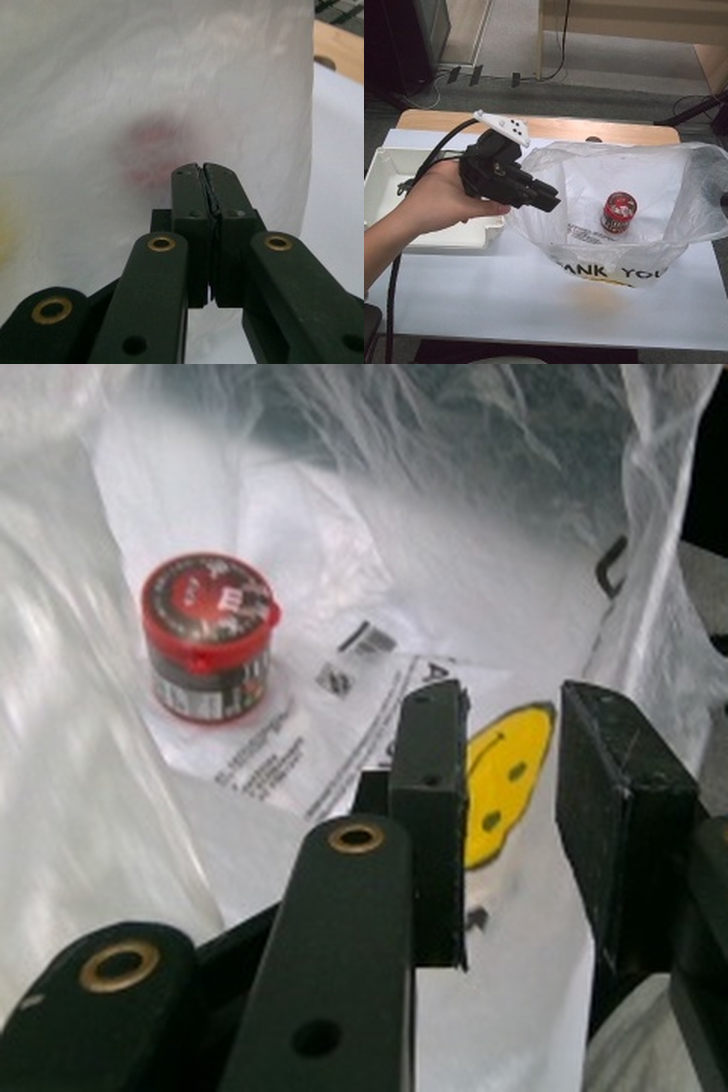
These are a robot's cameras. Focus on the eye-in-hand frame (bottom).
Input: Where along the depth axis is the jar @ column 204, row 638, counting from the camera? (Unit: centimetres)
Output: 31.9 cm
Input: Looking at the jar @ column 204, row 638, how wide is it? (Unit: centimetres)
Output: 5.9 cm
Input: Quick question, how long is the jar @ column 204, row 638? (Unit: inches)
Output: 3.6 in
